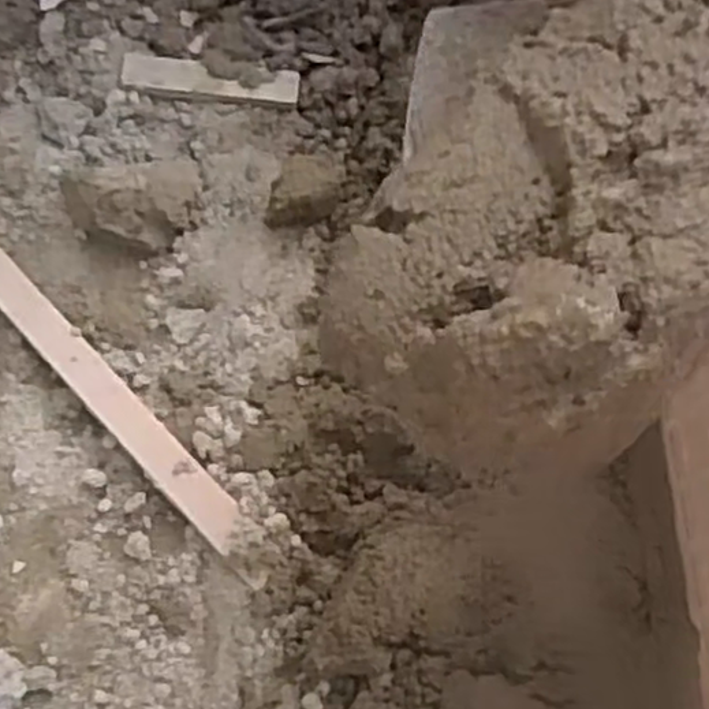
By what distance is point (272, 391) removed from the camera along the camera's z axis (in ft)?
1.416

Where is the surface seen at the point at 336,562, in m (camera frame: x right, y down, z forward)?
(-0.008, 0.090, 0.412)

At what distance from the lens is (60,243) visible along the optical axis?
467 mm

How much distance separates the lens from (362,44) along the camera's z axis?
50.0 centimetres

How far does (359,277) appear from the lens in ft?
0.729

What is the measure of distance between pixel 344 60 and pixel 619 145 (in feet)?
1.019

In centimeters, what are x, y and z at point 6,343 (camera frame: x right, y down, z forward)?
(-16.2, -0.5, 44.7)

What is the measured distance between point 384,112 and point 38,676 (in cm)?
30.3

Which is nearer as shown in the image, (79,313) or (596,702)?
(596,702)

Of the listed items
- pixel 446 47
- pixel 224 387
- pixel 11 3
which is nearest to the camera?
pixel 446 47

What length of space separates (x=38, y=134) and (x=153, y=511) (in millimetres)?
195

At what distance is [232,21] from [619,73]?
12.63 inches

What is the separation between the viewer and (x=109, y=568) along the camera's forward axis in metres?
0.421

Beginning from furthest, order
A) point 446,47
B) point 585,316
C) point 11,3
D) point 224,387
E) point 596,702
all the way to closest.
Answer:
point 11,3
point 224,387
point 596,702
point 446,47
point 585,316

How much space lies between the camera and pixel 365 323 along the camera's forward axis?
21.9cm

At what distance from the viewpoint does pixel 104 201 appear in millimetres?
452

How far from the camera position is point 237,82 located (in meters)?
0.490

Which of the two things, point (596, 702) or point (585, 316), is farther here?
point (596, 702)

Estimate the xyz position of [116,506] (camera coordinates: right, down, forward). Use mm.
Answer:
(-107, 68, 430)

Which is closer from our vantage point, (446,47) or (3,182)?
(446,47)

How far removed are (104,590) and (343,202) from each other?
0.209m

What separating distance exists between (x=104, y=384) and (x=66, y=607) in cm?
10.0

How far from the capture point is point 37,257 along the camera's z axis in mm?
463
